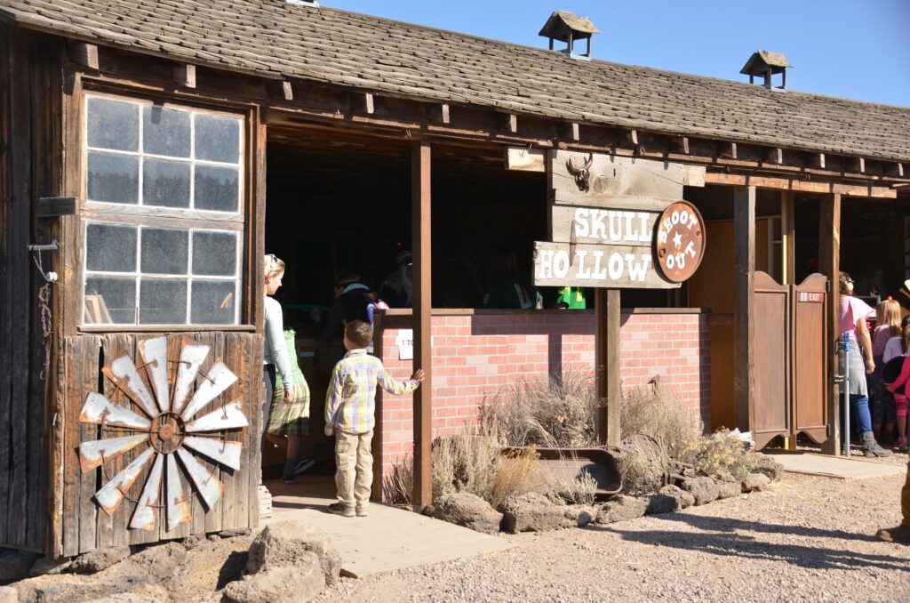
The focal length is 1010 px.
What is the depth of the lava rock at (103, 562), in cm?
584.8
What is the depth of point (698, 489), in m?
8.42
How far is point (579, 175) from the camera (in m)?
8.56
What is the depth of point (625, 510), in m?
7.79
